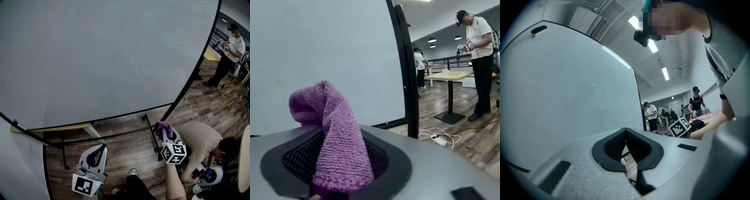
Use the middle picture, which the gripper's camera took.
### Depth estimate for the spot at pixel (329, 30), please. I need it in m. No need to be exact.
0.20 m

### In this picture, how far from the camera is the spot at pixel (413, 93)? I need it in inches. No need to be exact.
12 in

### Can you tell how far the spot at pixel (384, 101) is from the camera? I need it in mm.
281 mm

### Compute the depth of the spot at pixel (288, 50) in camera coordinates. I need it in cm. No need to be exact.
18 cm

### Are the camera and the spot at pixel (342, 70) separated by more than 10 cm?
yes

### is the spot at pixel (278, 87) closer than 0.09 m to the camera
no

